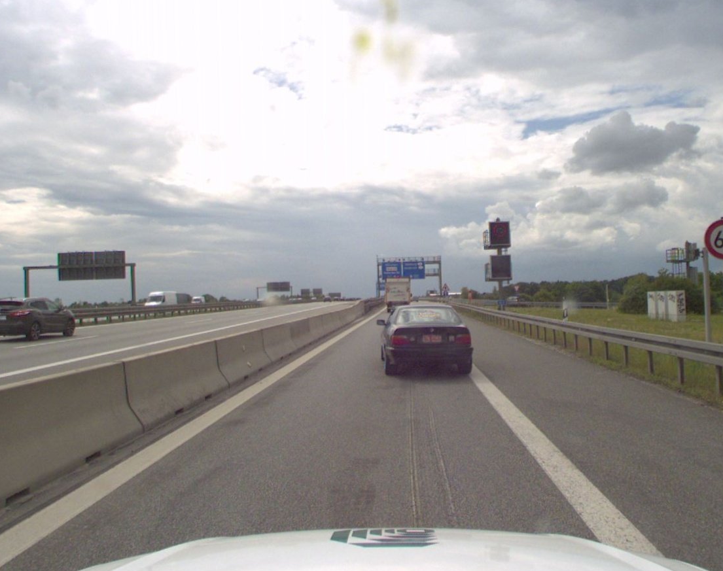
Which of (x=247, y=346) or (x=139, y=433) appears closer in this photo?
(x=139, y=433)

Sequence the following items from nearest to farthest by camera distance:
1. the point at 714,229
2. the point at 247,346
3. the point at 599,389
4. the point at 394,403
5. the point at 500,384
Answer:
the point at 394,403
the point at 599,389
the point at 500,384
the point at 714,229
the point at 247,346

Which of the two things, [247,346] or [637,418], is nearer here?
[637,418]

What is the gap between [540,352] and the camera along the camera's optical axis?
53.5ft

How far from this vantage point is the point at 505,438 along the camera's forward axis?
260 inches

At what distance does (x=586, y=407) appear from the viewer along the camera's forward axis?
8.27m

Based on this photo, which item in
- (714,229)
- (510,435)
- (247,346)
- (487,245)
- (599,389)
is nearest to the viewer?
(510,435)

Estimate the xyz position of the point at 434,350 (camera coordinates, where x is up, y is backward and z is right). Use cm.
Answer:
(-111, -1093, 129)

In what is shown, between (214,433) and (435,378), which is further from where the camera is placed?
(435,378)

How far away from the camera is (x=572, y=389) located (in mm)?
9934

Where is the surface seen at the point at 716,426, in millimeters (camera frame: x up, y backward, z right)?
(-1550, -6966, 3952)

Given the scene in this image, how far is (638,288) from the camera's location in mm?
52464

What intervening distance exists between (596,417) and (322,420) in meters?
3.32

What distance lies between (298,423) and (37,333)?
63.7 ft

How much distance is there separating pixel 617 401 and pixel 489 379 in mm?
2830

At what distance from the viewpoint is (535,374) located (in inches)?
468

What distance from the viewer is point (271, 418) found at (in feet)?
25.9

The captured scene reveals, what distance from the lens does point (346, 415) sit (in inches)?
318

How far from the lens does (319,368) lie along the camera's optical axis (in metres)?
13.5

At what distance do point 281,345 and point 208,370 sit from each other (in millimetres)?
5907

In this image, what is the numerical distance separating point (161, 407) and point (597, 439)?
5.10m

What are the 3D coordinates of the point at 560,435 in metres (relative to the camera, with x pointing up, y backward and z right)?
(-1.55, -6.64, 2.10)

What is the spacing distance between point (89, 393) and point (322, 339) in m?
16.3
